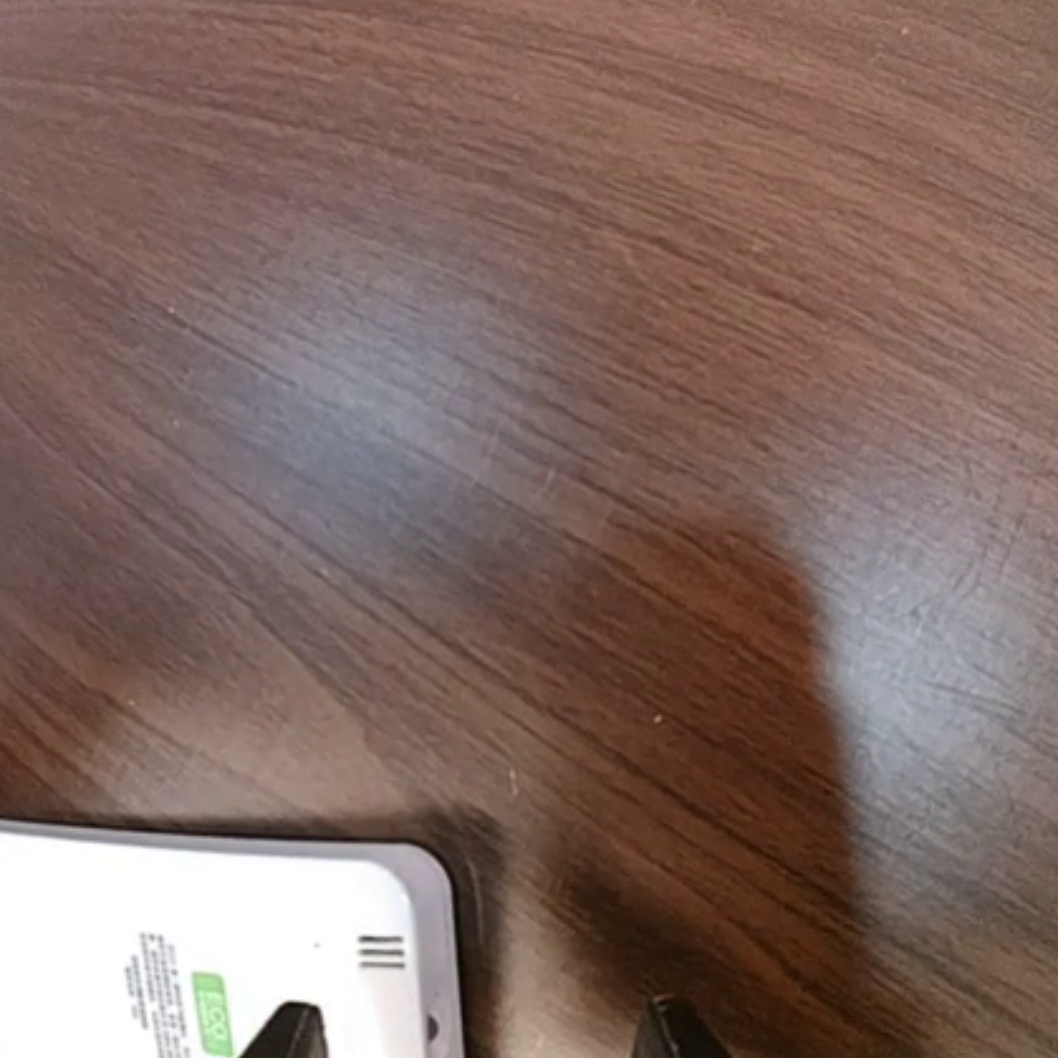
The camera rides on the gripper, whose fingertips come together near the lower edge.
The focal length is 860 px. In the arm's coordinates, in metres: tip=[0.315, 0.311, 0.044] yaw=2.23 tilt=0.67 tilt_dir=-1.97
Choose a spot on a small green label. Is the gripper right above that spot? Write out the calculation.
Small green label: at (210, 988)
Spot straight below the gripper: (558, 971)
Offset right in the image ≈ -0.051 m
Offset up in the image ≈ -0.004 m
Image right, in the arm's axes = (cos(yaw), sin(yaw)) = (cos(2.23), sin(2.23)) = (-0.612, 0.790)
Image up, in the arm's axes = (-sin(yaw), cos(yaw)) = (-0.790, -0.612)
Move = offset right * image right + offset up * image up = -0.051 * (-0.612, 0.790) + (-0.004) * (-0.790, -0.612) = (0.034, -0.038) m
New position = tip + move = (0.315, 0.311) + (0.034, -0.038) = (0.349, 0.273) m
Distance to move = sqrt(0.034^2 + (-0.038)^2) = 0.051 m
Lined up (within 0.02 m)? 0.051 >= 0.02, so no
